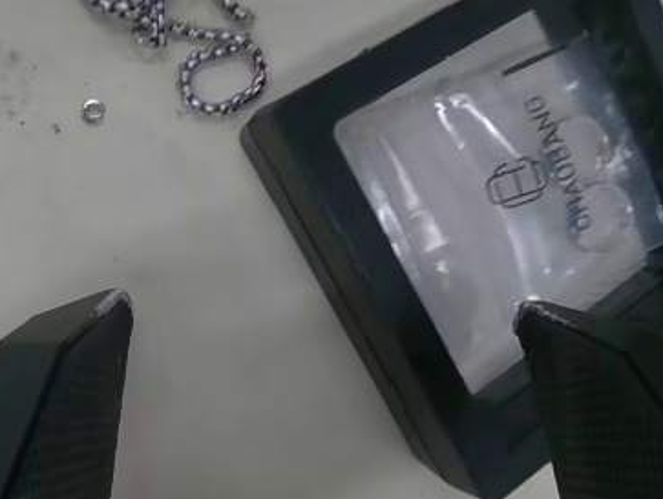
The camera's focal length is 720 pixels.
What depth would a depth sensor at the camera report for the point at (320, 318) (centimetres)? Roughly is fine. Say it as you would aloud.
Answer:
twelve centimetres
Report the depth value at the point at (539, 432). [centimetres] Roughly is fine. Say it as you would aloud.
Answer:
eleven centimetres
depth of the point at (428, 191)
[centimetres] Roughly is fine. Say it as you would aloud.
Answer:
twelve centimetres
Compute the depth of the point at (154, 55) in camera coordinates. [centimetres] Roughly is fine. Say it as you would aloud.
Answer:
eleven centimetres
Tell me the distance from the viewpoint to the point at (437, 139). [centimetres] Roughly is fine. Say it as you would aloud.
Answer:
twelve centimetres
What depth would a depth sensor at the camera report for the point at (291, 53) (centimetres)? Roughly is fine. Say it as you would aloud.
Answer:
eleven centimetres
